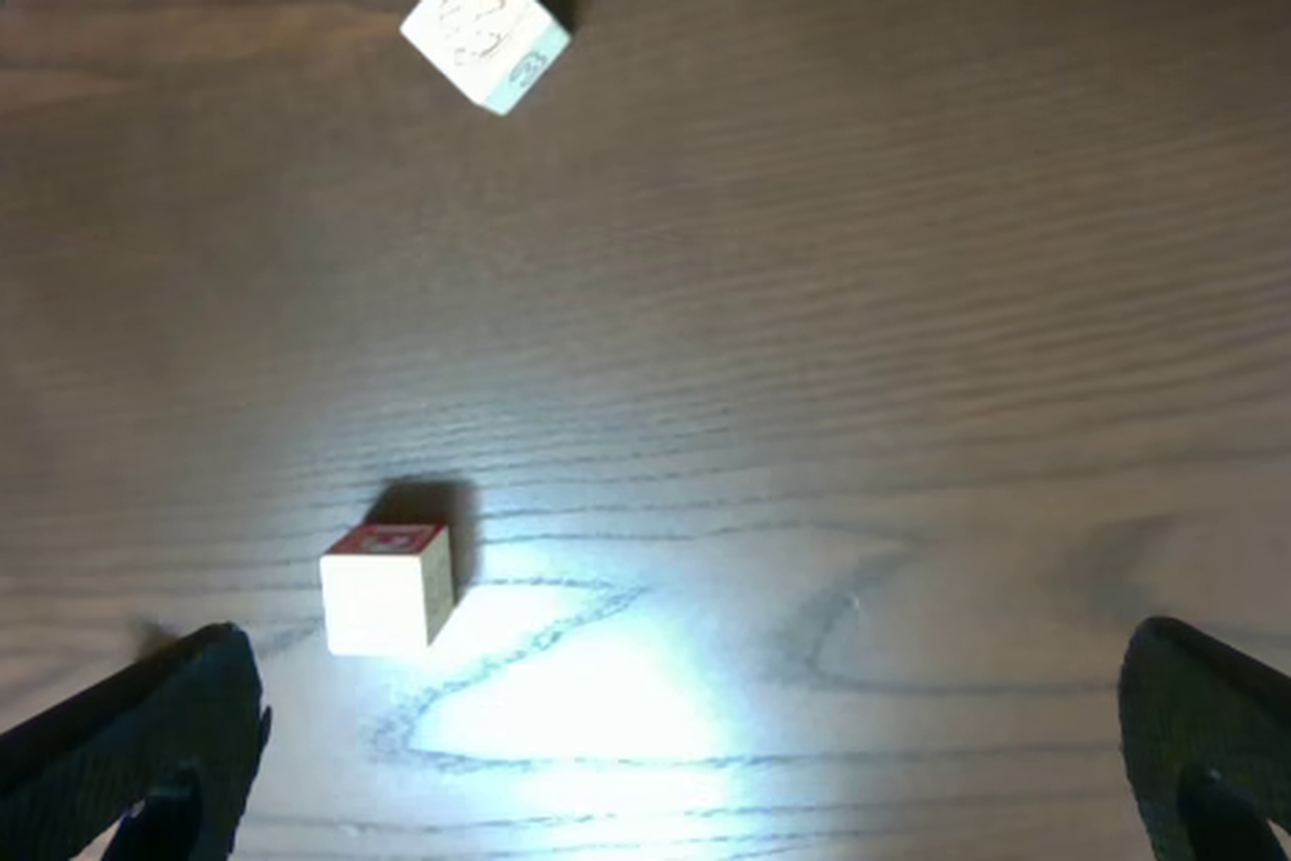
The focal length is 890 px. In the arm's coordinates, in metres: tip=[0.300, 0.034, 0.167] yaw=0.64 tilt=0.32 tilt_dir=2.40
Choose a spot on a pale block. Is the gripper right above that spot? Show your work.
Pale block: pixel (389, 561)
Spot straight below the gripper: (713, 410)
Error right in the picture ≈ -0.092 m
Error up in the picture ≈ -0.041 m
Picture right, in the arm's axes = (cos(yaw), sin(yaw)) = (cos(0.64), sin(0.64)) = (0.802, 0.597)
Picture up, in the arm's axes = (-sin(yaw), cos(yaw)) = (-0.597, 0.802)
Move = error right × picture right + error up × picture up = -0.092 × (0.802, 0.597) + (-0.041) × (-0.597, 0.802) = (-0.049, -0.088) m
New position = tip + move = (0.300, 0.034) + (-0.049, -0.088) = (0.251, -0.054) m
Length of the move = √((-0.049)² + (-0.088)²) = 0.101 m
Lined up (within 0.02 m)? 0.101 ≥ 0.02, so no
